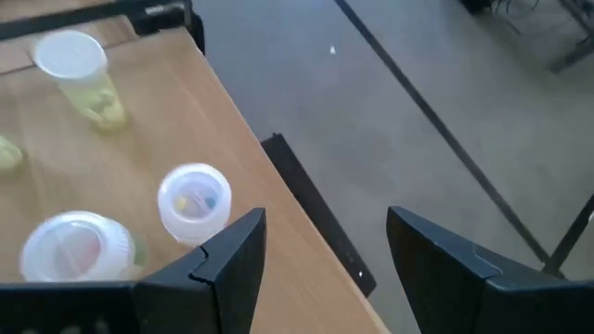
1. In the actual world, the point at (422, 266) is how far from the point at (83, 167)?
about 0.190 m
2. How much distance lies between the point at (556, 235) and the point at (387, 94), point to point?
about 1.243 m
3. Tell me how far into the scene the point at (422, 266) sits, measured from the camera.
about 0.081 m
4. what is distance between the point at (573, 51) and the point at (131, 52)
about 3.191 m
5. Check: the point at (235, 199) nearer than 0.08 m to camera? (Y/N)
N
